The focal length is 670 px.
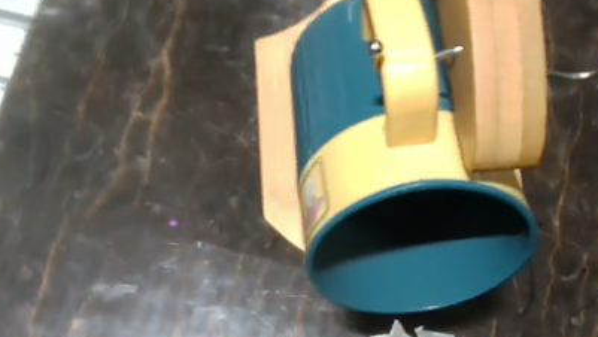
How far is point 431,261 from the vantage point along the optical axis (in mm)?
279

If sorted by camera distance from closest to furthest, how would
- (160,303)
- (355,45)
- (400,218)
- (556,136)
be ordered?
(355,45) < (400,218) < (160,303) < (556,136)

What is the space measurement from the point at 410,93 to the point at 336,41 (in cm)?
6.3

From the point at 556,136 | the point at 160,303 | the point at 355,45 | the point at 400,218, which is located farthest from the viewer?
the point at 556,136

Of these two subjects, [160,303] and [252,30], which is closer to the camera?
[160,303]

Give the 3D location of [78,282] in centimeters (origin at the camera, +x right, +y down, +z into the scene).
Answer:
(-12.5, 6.5, 38.1)

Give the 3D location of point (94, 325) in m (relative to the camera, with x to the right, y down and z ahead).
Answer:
(-0.114, 0.088, 0.372)

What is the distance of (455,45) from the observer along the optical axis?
20.5 cm

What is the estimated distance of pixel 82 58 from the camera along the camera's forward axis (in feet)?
1.405

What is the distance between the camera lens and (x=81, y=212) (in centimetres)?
39.5

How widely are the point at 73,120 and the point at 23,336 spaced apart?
131mm

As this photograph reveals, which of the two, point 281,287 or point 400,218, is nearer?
point 400,218

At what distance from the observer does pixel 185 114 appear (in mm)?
416

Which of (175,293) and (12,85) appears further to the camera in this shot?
(12,85)

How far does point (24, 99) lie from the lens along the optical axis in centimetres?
41.9

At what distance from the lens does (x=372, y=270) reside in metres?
0.278

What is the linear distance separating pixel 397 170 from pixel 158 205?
0.713ft

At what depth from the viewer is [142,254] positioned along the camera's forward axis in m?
0.386

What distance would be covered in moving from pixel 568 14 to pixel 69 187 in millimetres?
331

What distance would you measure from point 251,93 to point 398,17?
0.728 feet

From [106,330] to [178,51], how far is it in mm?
176

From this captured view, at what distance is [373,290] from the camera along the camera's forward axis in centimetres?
27.3

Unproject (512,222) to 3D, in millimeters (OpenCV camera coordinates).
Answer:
(77, 20, 245)
